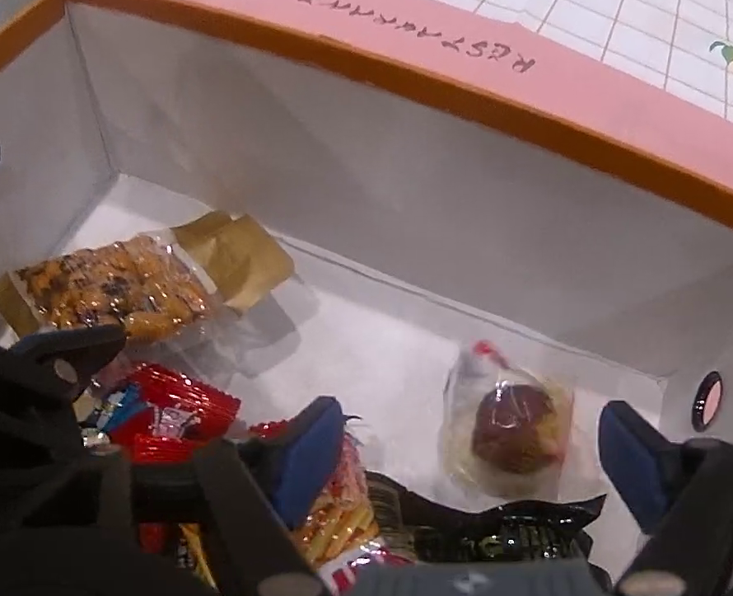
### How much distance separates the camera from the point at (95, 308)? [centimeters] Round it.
about 21 centimeters

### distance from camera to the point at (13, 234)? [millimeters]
about 241 millimeters

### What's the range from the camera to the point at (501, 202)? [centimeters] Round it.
about 20 centimeters

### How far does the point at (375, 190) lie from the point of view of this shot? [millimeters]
about 227 millimeters

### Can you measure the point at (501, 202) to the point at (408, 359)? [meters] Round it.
about 0.08 meters

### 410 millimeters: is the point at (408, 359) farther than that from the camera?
nope

